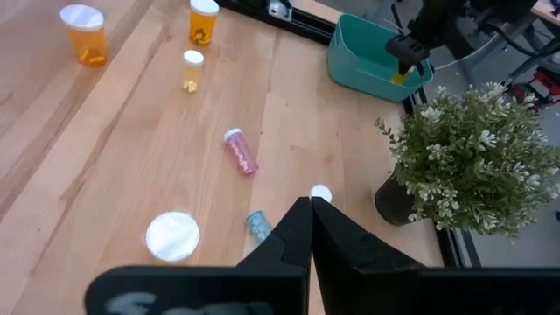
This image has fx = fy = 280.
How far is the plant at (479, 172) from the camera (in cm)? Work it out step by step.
Actual span: about 15.1 cm
Edges: (453, 97), (502, 234)
Apparent span = sqrt((502 - 453)^2 + (234 - 97)^2) = 145 px
Depth = focal length * actual span / apparent span = 280 * 15.1 / 145 = 29.2 cm
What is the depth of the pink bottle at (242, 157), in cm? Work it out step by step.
Actual span: about 6.5 cm
Edges: (230, 131), (251, 174)
Apparent span = sqrt((251 - 230)^2 + (174 - 131)^2) = 48 px
Depth = focal length * actual span / apparent span = 280 * 6.5 / 48 = 37.9 cm
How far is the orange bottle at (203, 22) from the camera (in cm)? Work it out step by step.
Actual span: about 4.0 cm
Edges: (190, 22), (215, 23)
Apparent span = sqrt((215 - 190)^2 + (23 - 22)^2) = 25 px
Depth = focal length * actual span / apparent span = 280 * 4.0 / 25 = 44.8 cm
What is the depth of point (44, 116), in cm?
33.3
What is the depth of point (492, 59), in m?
3.104
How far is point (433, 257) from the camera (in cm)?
41.4
